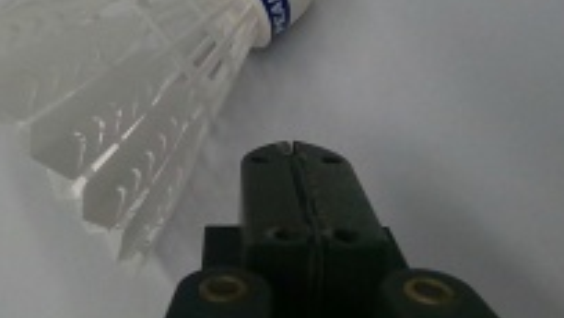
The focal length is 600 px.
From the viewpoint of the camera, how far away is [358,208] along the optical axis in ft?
0.275

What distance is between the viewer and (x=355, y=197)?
8.7 cm

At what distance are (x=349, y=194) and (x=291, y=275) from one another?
1.7cm

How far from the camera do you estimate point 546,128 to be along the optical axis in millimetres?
126

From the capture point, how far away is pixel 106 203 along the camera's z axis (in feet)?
0.315

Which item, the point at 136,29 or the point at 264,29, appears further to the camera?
the point at 264,29

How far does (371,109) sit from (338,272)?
0.067 m

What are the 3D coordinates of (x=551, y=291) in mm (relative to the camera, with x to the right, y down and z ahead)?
(50, 25, 117)

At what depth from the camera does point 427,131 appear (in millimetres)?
131

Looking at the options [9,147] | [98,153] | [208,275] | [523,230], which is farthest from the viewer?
[9,147]

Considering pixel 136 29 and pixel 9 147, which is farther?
pixel 9 147

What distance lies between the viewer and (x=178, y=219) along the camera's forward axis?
0.138 m

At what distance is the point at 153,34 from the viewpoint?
10.8 centimetres

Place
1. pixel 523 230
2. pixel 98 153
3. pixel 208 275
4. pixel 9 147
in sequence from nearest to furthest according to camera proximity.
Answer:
pixel 208 275 < pixel 98 153 < pixel 523 230 < pixel 9 147

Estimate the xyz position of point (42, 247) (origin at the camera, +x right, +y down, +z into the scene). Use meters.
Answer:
(-0.059, 0.022, 0.143)

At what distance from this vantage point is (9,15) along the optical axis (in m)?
0.100

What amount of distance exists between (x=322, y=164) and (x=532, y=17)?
67mm

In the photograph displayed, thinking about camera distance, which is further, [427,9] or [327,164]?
[427,9]

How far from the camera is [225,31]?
4.76 inches

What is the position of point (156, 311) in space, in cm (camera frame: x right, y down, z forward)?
(-2.8, 3.4, 13.3)

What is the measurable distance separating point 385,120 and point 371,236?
61mm

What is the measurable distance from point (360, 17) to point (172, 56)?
2.07 inches
